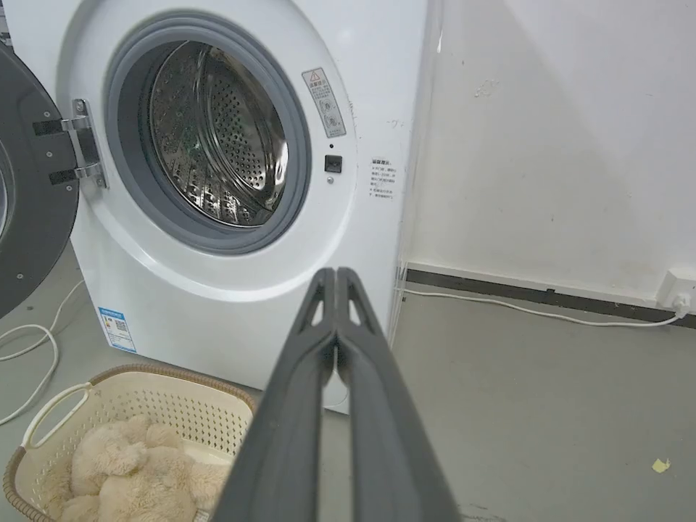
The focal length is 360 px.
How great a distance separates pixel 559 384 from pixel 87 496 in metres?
0.874

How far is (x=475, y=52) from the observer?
80.0cm

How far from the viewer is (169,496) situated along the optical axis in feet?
1.489

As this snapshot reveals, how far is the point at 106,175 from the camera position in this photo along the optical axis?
566 mm

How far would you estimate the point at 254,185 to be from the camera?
91.8cm

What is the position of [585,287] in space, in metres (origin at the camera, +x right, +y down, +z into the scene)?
(0.638, 0.071, 0.985)

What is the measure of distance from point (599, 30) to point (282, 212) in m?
0.759

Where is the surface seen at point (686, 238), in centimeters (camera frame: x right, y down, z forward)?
(80.9, -5.3, 86.8)

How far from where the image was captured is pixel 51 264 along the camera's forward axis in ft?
1.759

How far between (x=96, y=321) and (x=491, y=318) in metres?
1.046

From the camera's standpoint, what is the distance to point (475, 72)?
32.24 inches

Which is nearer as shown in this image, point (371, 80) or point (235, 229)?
point (371, 80)

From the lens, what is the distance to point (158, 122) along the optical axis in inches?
23.57

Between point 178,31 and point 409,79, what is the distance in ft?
0.969

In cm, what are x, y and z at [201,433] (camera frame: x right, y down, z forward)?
(-24.6, 29.1, 58.8)

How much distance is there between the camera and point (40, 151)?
1.571ft

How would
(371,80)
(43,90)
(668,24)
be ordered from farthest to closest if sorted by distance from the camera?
1. (668,24)
2. (43,90)
3. (371,80)

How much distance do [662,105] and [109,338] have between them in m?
1.291

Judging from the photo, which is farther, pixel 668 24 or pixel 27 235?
pixel 668 24

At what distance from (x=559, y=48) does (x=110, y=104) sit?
867 mm

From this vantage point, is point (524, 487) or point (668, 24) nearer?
point (524, 487)

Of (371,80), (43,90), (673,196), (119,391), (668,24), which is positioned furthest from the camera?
(673,196)

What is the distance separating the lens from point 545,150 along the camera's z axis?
85.7cm
